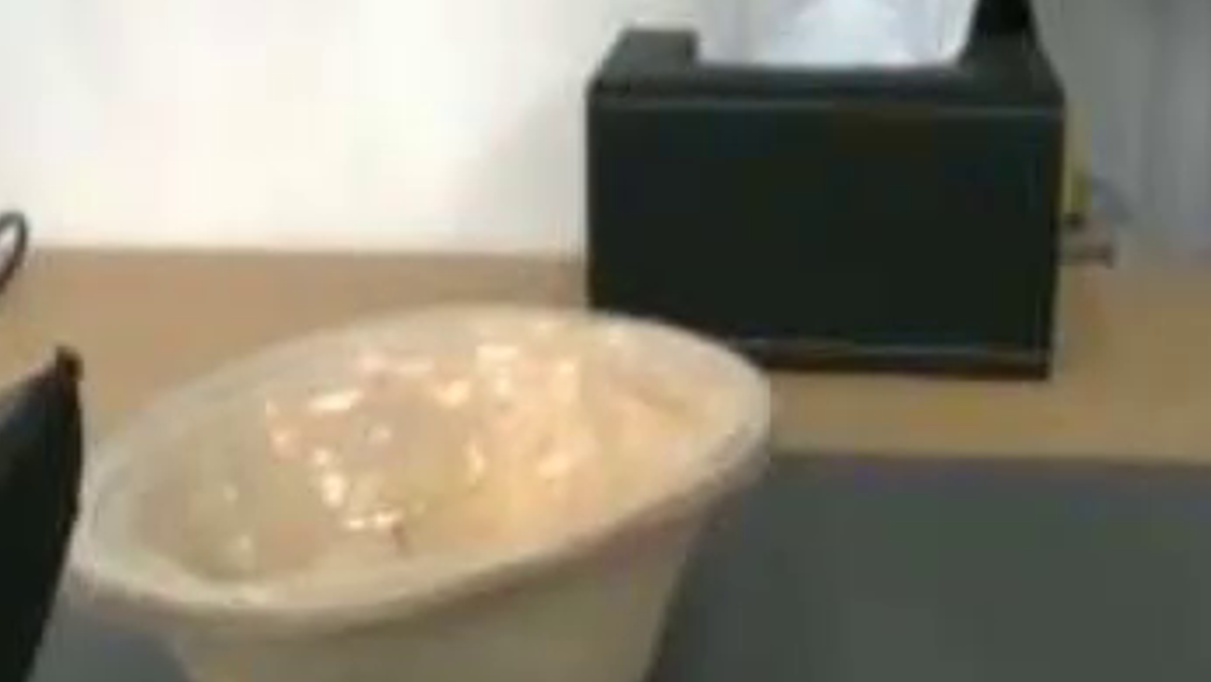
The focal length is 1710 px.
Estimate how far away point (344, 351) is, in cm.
53.1
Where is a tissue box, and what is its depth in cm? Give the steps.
Pixel: (806, 215)
Endpoints: (589, 195), (1058, 195)
Apparent size = 1058 − 589 = 469 px
True size ≈ 19.7 cm
Distance = focal length × true size / apparent size = 1710 × 19.7 / 469 = 71.8 cm
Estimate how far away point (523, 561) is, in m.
0.408
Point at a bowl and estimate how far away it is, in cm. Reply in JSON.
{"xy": [351, 592], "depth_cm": 39.6}
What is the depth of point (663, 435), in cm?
52.4
